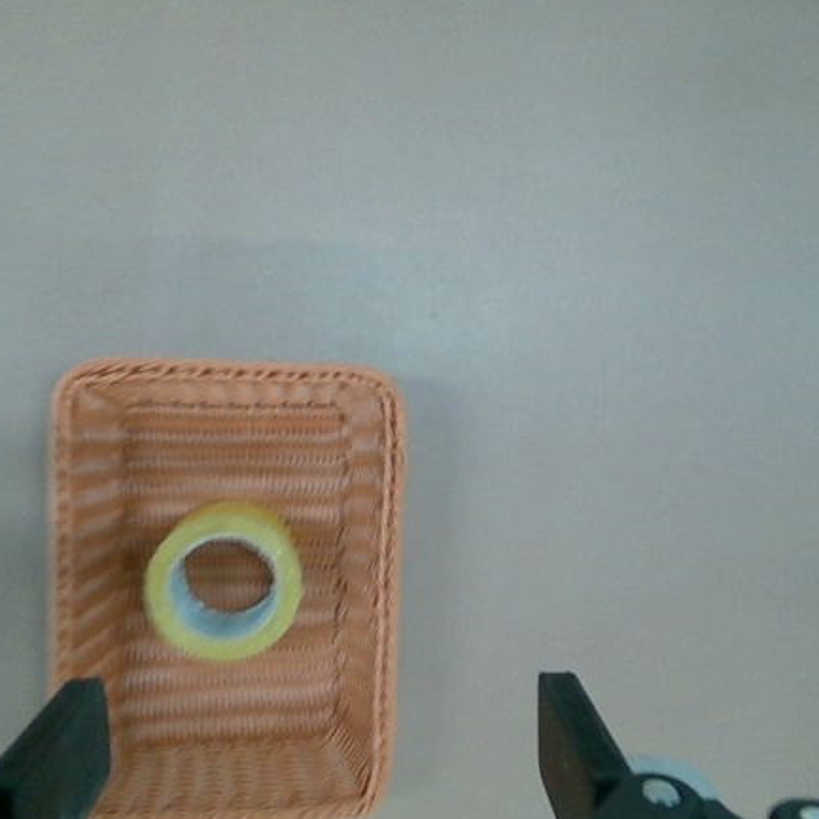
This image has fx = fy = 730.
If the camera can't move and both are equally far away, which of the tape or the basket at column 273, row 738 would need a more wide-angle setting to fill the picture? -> the basket
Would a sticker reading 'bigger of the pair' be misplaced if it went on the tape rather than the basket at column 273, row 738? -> yes
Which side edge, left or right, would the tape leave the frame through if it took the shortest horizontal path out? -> left
